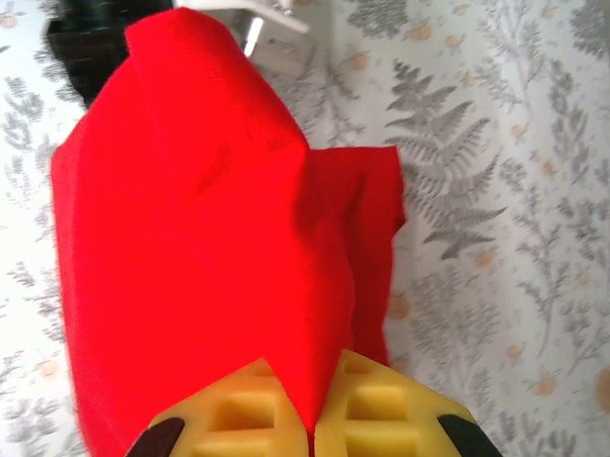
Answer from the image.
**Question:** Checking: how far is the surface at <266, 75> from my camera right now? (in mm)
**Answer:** 273 mm

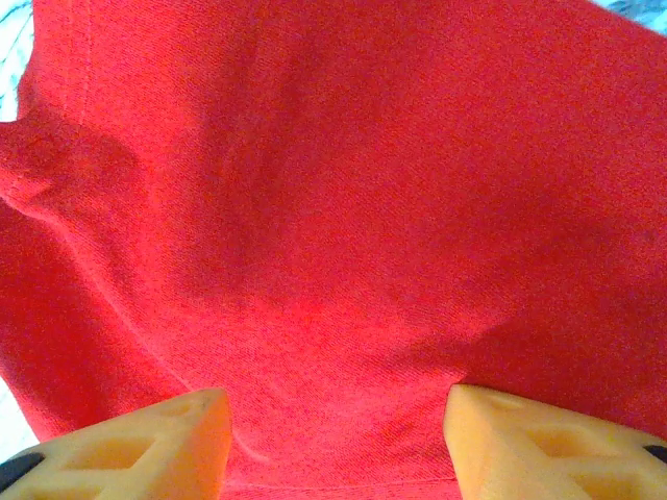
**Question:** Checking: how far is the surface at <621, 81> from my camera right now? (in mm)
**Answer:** 73 mm

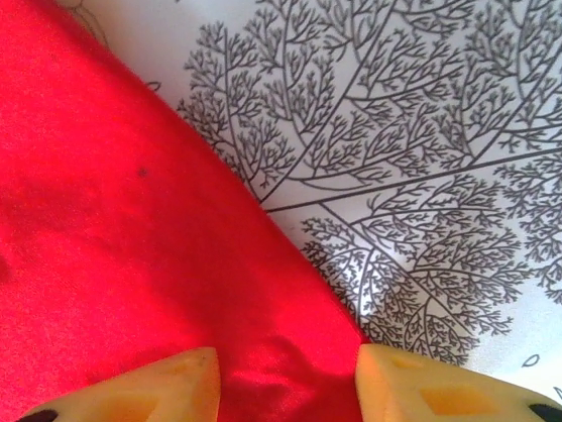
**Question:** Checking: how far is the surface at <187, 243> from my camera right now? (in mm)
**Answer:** 86 mm

